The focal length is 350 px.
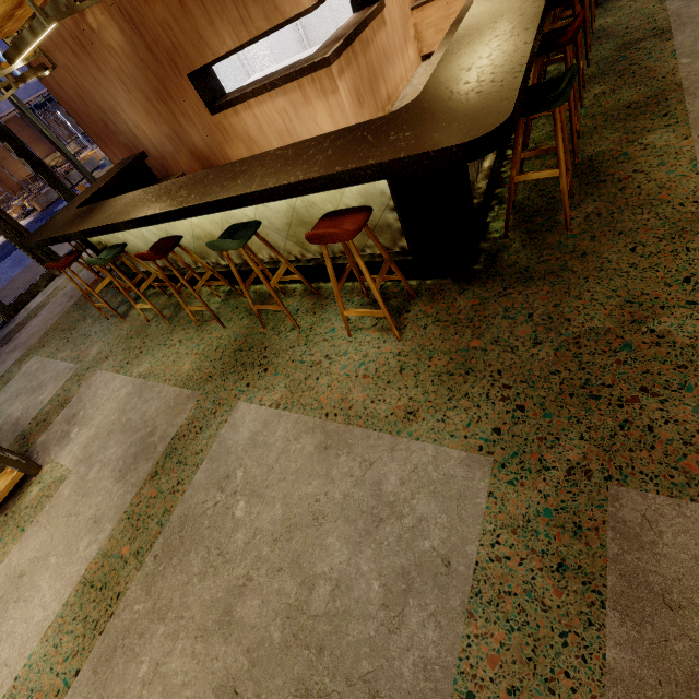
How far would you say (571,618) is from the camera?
55.2 inches

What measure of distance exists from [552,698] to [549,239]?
2.65 metres

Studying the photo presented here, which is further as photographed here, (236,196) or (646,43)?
(646,43)

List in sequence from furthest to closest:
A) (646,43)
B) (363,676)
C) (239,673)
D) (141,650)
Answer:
1. (646,43)
2. (141,650)
3. (239,673)
4. (363,676)

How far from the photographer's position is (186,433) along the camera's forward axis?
9.66 ft

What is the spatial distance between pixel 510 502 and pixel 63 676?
2789mm

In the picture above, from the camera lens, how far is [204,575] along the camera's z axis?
2121mm

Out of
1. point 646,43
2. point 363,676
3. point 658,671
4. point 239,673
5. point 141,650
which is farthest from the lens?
point 646,43

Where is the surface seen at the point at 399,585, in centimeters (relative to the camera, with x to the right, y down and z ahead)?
(24, 115, 170)

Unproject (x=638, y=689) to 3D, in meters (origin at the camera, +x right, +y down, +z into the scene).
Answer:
(1.02, 1.20, 1.23)

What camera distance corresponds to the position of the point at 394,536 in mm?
1838

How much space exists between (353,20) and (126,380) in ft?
18.8

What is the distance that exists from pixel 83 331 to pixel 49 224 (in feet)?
4.84

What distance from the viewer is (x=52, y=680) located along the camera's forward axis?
2.09 metres

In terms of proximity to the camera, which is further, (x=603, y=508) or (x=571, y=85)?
(x=571, y=85)

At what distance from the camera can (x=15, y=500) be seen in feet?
10.8

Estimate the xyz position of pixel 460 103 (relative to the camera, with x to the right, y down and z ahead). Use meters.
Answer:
(0.60, -1.32, 1.88)

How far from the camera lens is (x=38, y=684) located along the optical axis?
212 cm

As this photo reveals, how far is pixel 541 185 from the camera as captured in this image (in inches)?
121

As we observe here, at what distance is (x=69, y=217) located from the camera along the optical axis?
4.34 metres

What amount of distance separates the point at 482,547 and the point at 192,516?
6.18 ft

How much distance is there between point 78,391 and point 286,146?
12.1 feet

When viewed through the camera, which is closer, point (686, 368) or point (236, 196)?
point (686, 368)
